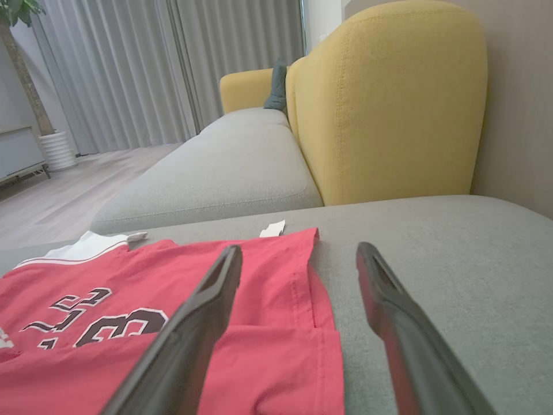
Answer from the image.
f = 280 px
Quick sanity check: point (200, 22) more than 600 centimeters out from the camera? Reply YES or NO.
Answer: NO
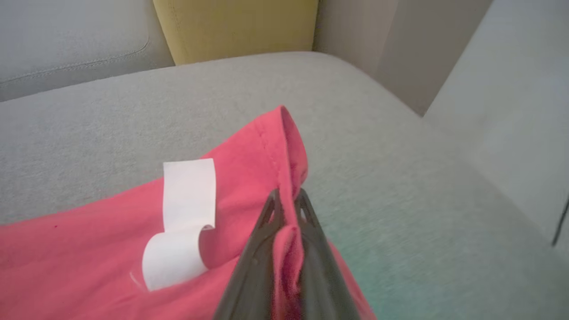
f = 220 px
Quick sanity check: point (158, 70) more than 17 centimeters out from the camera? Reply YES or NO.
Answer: YES
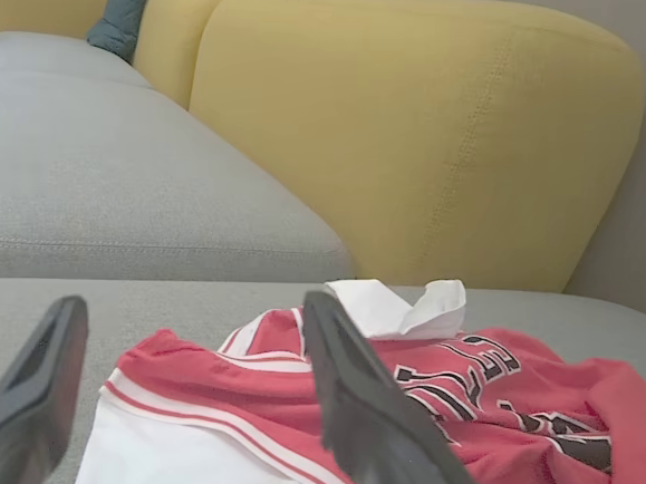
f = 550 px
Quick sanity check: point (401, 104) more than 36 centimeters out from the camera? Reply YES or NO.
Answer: YES
